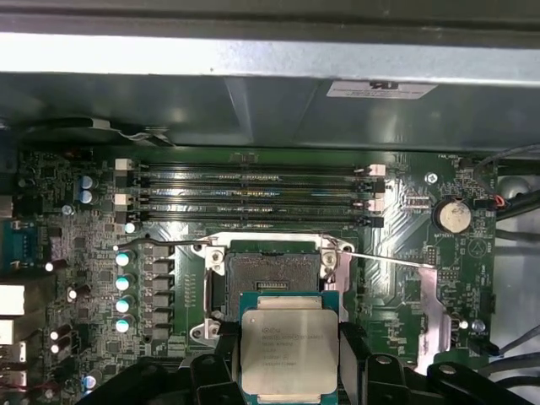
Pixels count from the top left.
For this image, is the camera closer to the cpu near (289, 348) or not, when compared with the coin battery near (452, 216)? (yes/no) Answer: Yes
Find the depth of the thin lever near (389, 259). Answer in a sentence. Answer: It's roughly 21.3 cm from the lens.
i need the depth for the socket near (270, 272)
Answer in a sentence. Answer: The depth is 21.1 cm.
For this image, determine the depth of the point at (66, 222). Answer in a sentence. Answer: The camera is 21.1 cm from the point at (66, 222).
Out of the point at (446, 371) and the point at (117, 19), which one is the farther away? Answer in a sentence. Answer: The point at (446, 371) sits farther back.
